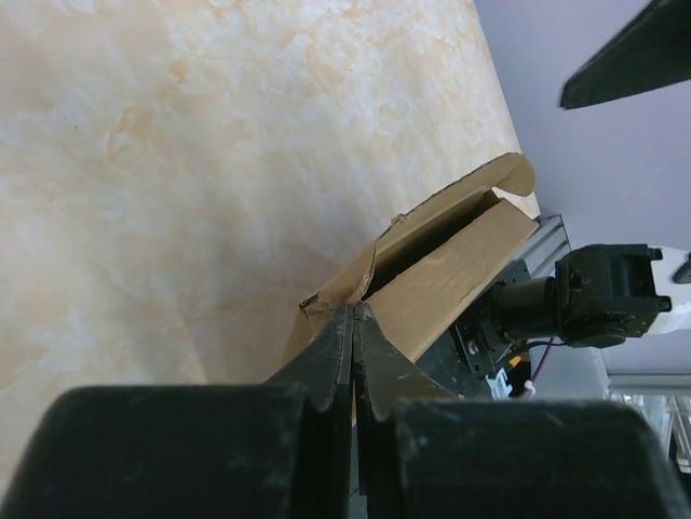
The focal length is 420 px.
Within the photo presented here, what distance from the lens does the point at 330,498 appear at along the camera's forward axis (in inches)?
2.63

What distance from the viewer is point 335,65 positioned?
14.09 inches

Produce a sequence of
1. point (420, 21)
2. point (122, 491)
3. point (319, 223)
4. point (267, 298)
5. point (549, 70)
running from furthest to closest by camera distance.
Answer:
1. point (549, 70)
2. point (420, 21)
3. point (319, 223)
4. point (267, 298)
5. point (122, 491)

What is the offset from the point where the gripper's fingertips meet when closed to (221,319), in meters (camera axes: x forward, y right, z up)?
(0.092, -0.075, -0.015)

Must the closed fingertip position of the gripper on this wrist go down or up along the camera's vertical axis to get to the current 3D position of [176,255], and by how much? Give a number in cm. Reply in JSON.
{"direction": "up", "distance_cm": 2.2}

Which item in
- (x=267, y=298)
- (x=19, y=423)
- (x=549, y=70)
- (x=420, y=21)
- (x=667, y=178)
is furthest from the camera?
(x=549, y=70)

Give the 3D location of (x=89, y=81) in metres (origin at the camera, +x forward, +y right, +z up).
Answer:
(0.213, -0.134, 0.091)

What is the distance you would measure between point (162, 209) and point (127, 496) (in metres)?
0.222

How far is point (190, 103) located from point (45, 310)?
0.141 m

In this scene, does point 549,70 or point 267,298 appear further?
point 549,70

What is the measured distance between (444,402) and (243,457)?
16 millimetres

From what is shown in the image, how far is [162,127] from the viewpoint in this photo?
23.8 centimetres

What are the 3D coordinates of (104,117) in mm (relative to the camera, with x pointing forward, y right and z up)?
(216, -128, 74)

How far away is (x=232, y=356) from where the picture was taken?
0.242 metres

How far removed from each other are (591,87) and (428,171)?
0.817ft

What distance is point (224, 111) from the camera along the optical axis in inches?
10.59

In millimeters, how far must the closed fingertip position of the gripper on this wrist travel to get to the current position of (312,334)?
18

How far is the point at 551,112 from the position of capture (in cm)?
64.8

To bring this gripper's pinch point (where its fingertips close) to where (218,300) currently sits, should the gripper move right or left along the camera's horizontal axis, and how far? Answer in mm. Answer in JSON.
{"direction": "left", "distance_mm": 77}

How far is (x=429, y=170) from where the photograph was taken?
434 mm

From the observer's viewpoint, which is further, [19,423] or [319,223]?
[319,223]

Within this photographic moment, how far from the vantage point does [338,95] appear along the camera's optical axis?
1.160ft

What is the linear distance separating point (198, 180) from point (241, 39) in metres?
0.115

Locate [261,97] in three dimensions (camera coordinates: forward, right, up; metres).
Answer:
(0.294, -0.062, 0.113)

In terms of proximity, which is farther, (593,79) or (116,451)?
(593,79)

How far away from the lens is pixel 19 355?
17.4 cm

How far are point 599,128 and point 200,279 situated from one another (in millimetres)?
623
